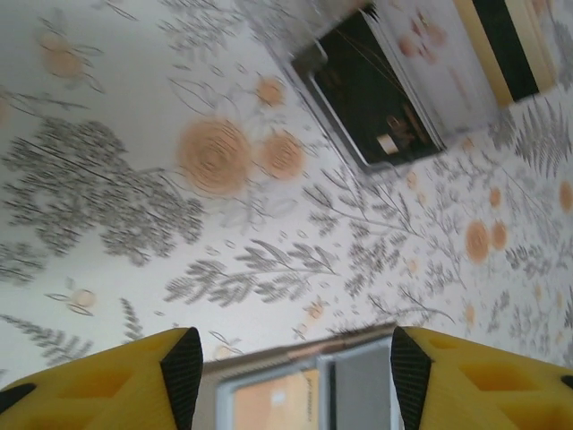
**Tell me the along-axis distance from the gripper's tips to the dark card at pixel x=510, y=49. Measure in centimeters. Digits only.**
14

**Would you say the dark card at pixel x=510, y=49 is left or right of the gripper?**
right

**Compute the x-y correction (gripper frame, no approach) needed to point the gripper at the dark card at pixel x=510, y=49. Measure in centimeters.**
right by 12; up by 7

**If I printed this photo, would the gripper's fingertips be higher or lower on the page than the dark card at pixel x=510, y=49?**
lower

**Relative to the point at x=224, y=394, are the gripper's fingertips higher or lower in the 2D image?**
higher

